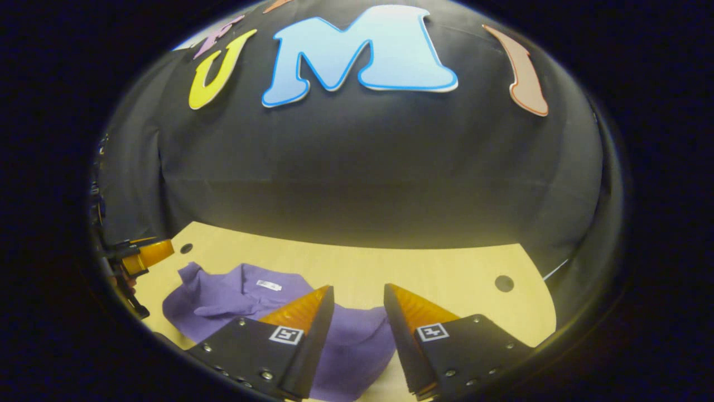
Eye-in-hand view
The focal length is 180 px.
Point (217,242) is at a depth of 40.2 cm.
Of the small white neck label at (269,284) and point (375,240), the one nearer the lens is the small white neck label at (269,284).
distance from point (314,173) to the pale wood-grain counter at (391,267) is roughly 25.8 cm
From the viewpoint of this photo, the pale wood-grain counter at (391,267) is 33.6 cm away.
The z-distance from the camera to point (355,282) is 30.6 cm.
